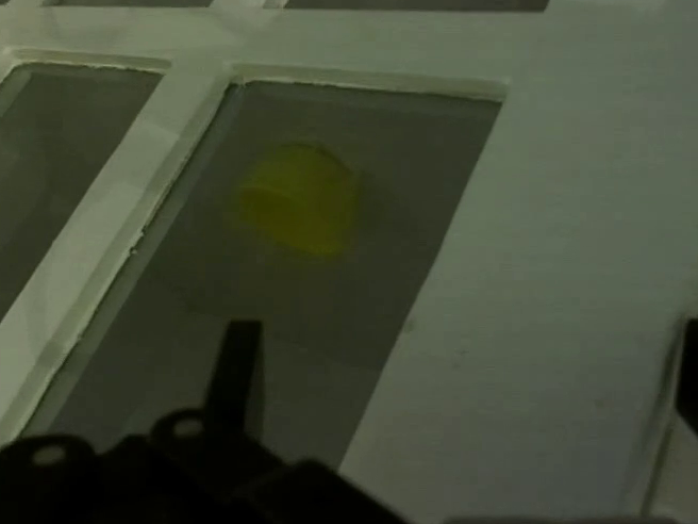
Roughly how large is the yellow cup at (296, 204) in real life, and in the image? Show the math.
Physical size ~ 3.6 cm
Endpoints: (278, 247), (322, 147)
Size in pixels = sqrt((322 - 278)**2 + (247 - 147)**2) = 109 px
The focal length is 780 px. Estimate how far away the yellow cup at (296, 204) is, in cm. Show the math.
Depth = focal length * physical size / size in pixels = 780 * 3.6 / 109 = 25.8 cm
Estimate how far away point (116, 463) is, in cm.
11.4
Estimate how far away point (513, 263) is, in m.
0.183
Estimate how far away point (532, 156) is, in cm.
19.7
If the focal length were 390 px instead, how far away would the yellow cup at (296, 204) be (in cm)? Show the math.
Depth = focal length * physical size / size in pixels = 390 * 3.6 / 109 = 12.9 cm
